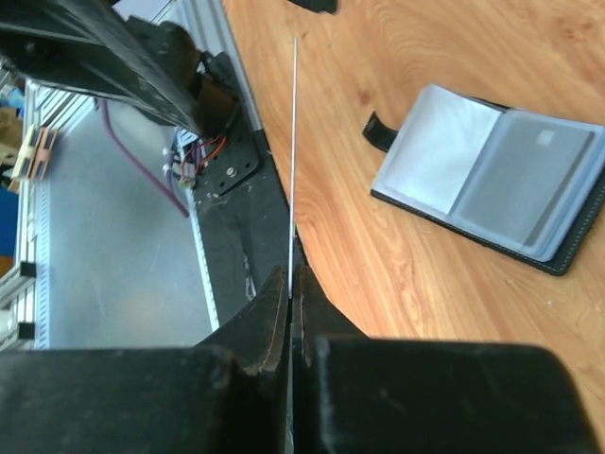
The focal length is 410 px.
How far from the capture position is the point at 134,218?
55.9 centimetres

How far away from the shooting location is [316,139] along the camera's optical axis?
415mm

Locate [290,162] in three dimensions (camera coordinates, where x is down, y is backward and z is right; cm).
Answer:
(-6.8, -42.7, -1.3)

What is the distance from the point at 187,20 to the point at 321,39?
283 mm

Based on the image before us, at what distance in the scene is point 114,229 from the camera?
0.580 metres

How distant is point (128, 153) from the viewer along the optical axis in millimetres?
610

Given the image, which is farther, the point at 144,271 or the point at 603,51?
the point at 144,271

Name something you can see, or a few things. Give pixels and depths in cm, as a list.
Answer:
- grey card (526, 181): 28.4 cm

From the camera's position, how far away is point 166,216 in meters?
0.518

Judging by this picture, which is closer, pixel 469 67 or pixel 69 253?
pixel 469 67

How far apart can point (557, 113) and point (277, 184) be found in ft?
0.824

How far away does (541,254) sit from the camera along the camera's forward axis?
0.268 m

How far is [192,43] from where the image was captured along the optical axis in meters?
0.397

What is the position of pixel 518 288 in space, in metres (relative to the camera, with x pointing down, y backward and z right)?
(0.042, -0.282, 0.148)

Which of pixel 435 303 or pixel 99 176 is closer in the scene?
pixel 435 303

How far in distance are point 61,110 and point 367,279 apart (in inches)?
30.30

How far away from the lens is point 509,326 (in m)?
0.280

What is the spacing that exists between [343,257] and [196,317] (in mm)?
188
